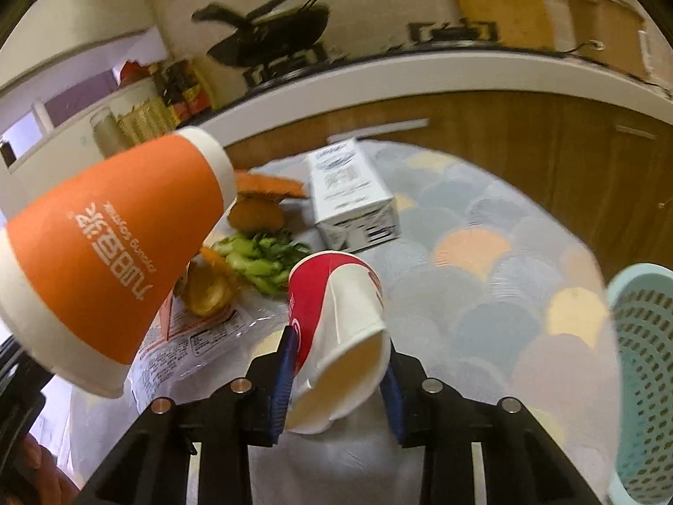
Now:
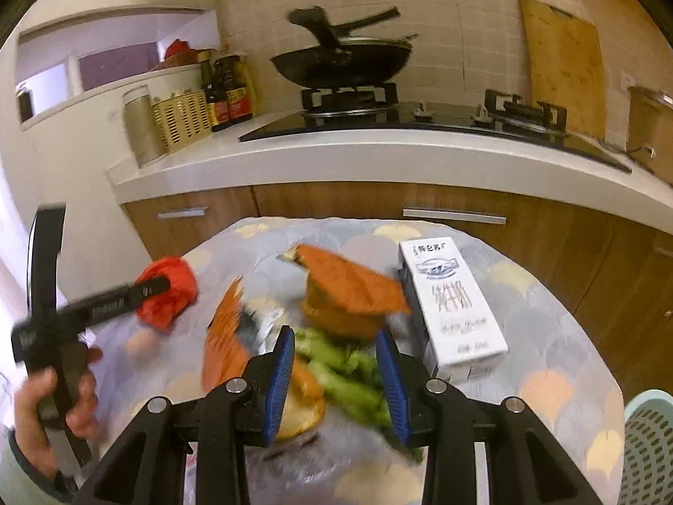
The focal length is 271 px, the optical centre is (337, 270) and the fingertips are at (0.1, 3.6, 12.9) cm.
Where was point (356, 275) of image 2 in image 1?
[256, 178]
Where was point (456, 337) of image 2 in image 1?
[336, 200]
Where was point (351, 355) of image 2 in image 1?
[259, 242]
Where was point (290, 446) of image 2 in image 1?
[212, 325]
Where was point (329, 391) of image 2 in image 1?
[240, 272]
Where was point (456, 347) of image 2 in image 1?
[334, 206]
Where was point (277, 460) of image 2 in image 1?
[199, 336]
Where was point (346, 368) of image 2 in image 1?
[255, 252]
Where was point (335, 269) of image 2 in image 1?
[238, 177]
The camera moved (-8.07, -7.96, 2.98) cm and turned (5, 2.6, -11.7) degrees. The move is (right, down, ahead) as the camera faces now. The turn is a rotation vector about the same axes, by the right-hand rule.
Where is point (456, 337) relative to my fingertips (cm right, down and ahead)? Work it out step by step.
Same point in image 1: (336, 200)
Lens distortion: too large to triangulate
Estimated depth: about 16.7 cm
Right of the camera: about 8.1 cm
Down from the camera: about 4.6 cm
Offset = (right, down, depth) - fingertips = (8.1, 4.6, 16.7) - (0.1, 3.6, 12.9) = (8.0, 1.0, 3.8) cm
Between the fingers? no
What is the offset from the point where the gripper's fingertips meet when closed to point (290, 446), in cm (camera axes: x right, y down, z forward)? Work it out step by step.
Same point in image 1: (212, 325)
Lens distortion: too large to triangulate
Estimated depth: about 15.2 cm
Right of the camera: about -3.2 cm
Down from the camera: about 11.8 cm
Offset = (right, down, depth) - fingertips = (-3.2, 11.8, 15.2) - (0.1, 3.6, 12.9) = (-3.3, 8.2, 2.3) cm
Between the fingers? no
